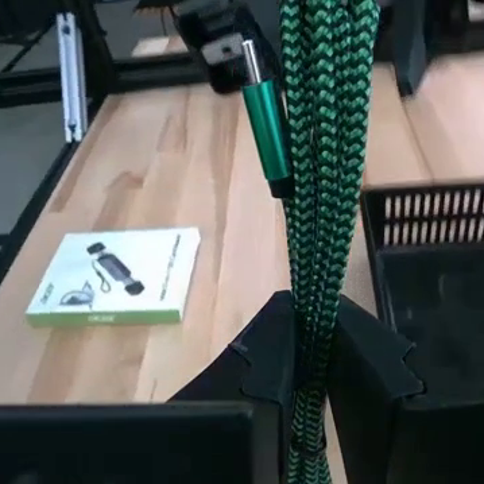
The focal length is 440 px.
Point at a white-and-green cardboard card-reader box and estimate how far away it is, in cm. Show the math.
Location: (119, 274)
Endpoints: (42, 280), (190, 275)
Size in the image = sqrt((190 - 42)^2 + (280 - 275)^2) = 148 px
Real size ≈ 11.7 cm
Depth = focal length * real size / size in the image = 440 * 11.7 / 148 = 34.8 cm
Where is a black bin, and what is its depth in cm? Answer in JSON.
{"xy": [481, 295], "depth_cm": 29.9}
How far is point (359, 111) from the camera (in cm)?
7.8
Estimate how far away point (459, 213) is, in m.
0.316
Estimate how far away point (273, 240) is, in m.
0.363
